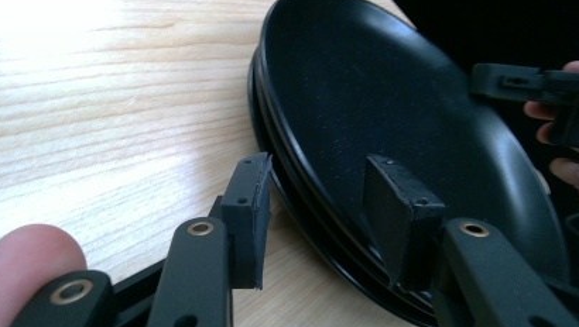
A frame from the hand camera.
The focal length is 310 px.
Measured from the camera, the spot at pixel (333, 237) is 10.2 cm away.
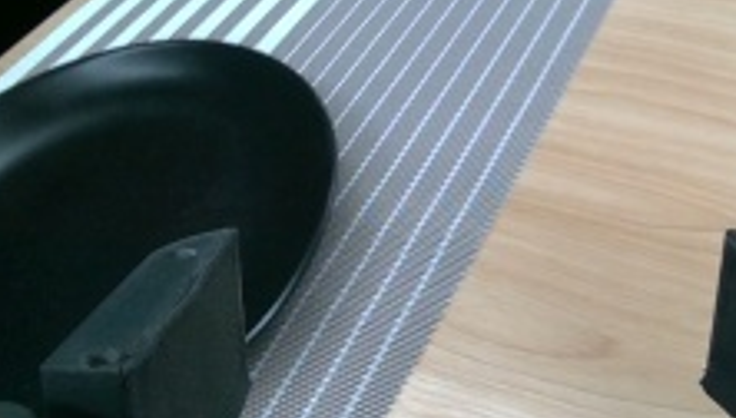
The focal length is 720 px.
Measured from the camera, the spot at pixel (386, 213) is 28.3 cm away.
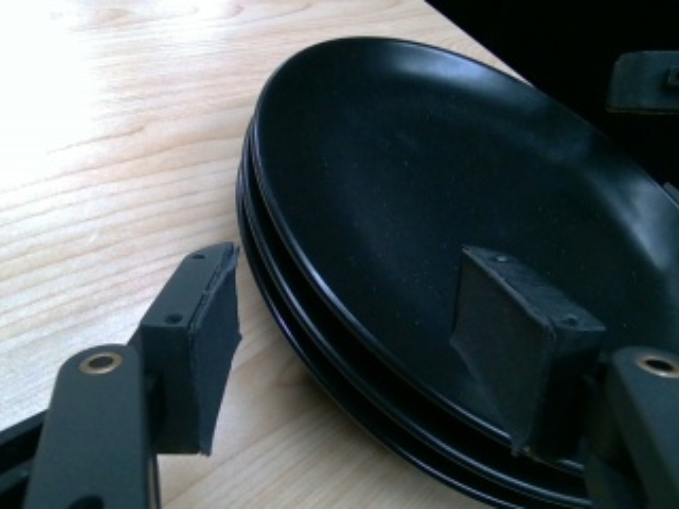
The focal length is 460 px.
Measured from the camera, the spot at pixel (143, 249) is 16.5 cm away.
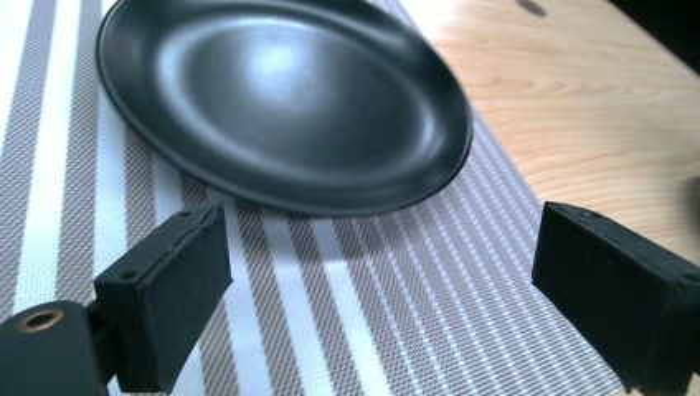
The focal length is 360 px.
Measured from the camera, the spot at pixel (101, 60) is 15.9 cm away.
